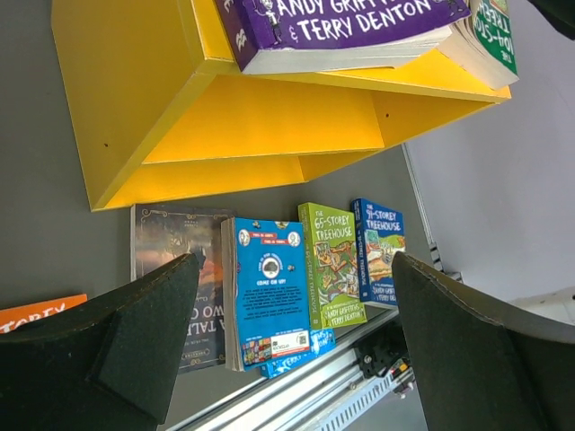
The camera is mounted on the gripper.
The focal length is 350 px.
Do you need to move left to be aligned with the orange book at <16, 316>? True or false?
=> True.
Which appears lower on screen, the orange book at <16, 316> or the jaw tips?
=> The orange book at <16, 316>.
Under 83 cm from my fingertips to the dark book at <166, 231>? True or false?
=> True.
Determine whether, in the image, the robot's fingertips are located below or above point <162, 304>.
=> Above.
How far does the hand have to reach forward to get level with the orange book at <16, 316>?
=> About 0.061 m.
